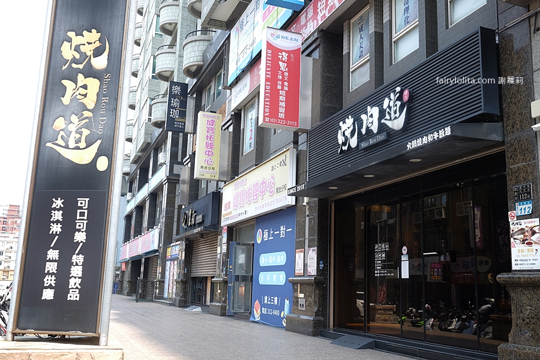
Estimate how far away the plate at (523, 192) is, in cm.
644.6
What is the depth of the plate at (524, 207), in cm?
641.1
